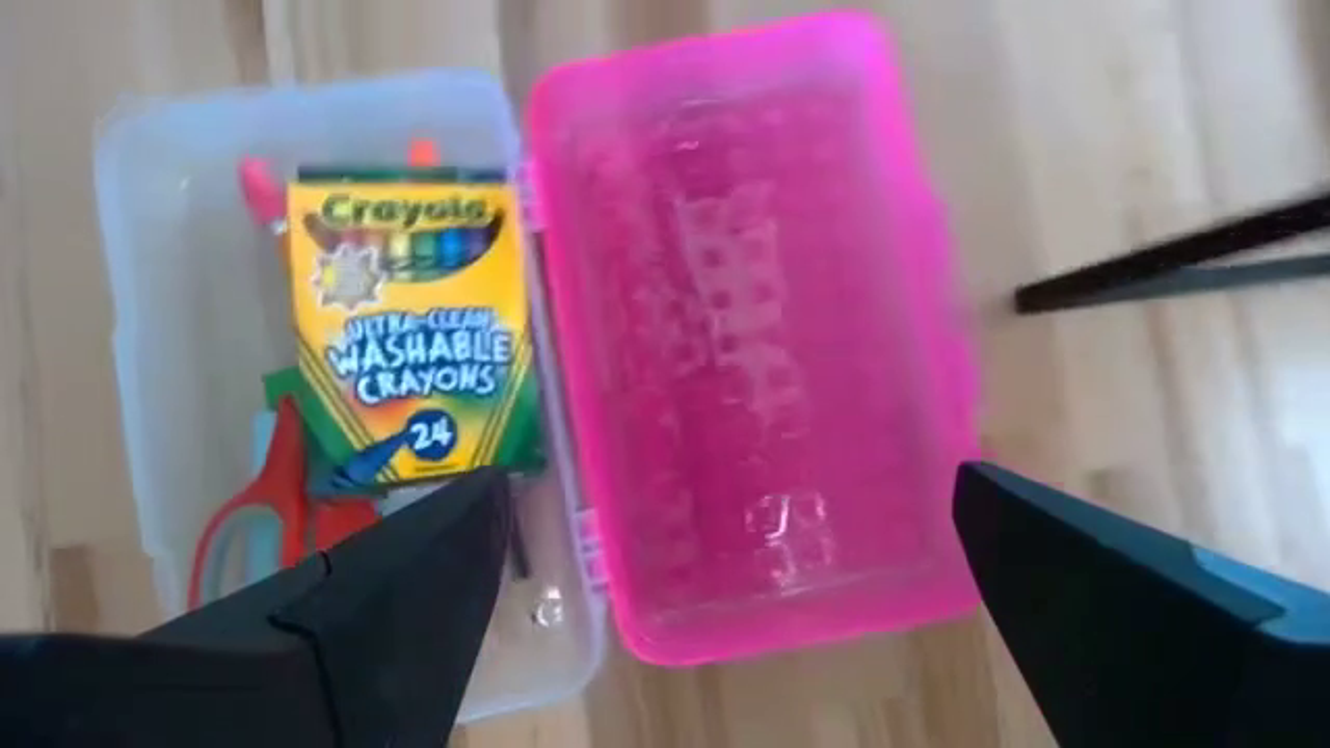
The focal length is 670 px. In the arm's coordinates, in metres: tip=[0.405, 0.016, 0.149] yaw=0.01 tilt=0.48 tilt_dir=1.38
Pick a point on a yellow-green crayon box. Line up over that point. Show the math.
Yellow-green crayon box: at (416, 312)
Where the gripper would land: (659, 469)
Error right in the picture ≈ -0.082 m
Error up in the picture ≈ 0.050 m
Picture right, in the arm's axes = (cos(yaw), sin(yaw)) = (cos(0.01), sin(0.01)) = (1.000, 0.010)
Picture up, in the arm's axes = (-sin(yaw), cos(yaw)) = (-0.010, 1.000)
Move = error right * picture right + error up * picture up = -0.082 * (1.000, 0.010) + 0.050 * (-0.010, 1.000) = (-0.083, 0.049) m
Goal = tip + move = (0.405, 0.016) + (-0.083, 0.049) = (0.322, 0.065) m
Distance to move = sqrt((-0.083)^2 + 0.049^2) = 0.096 m
Lined up to begin with (within 0.02 m)? 0.096 >= 0.02, so no
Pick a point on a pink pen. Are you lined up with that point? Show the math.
Pink pen: at (258, 192)
Where the gripper would land: (659, 469)
Error right in the picture ≈ -0.150 m
Error up in the picture ≈ 0.102 m
Picture right, in the arm's axes = (cos(yaw), sin(yaw)) = (cos(0.01), sin(0.01)) = (1.000, 0.010)
Picture up, in the arm's axes = (-sin(yaw), cos(yaw)) = (-0.010, 1.000)
Move = error right * picture right + error up * picture up = -0.150 * (1.000, 0.010) + 0.102 * (-0.010, 1.000) = (-0.151, 0.100) m
Goal = tip + move = (0.405, 0.016) + (-0.151, 0.100) = (0.254, 0.116) m
Distance to move = sqrt((-0.151)^2 + 0.100^2) = 0.181 m
Lined up (within 0.02 m)? 0.181 >= 0.02, so no
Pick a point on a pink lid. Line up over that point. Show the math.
Pink lid: at (751, 356)
Where the gripper would land: (659, 469)
Error right in the picture ≈ 0.036 m
Error up in the picture ≈ 0.046 m
Picture right, in the arm's axes = (cos(yaw), sin(yaw)) = (cos(0.01), sin(0.01)) = (1.000, 0.010)
Picture up, in the arm's axes = (-sin(yaw), cos(yaw)) = (-0.010, 1.000)
Move = error right * picture right + error up * picture up = 0.036 * (1.000, 0.010) + 0.046 * (-0.010, 1.000) = (0.036, 0.046) m
Goal = tip + move = (0.405, 0.016) + (0.036, 0.046) = (0.441, 0.062) m
Distance to move = sqrt(0.036^2 + 0.046^2) = 0.058 m
Lined up to begin with (within 0.02 m)? 0.058 >= 0.02, so no
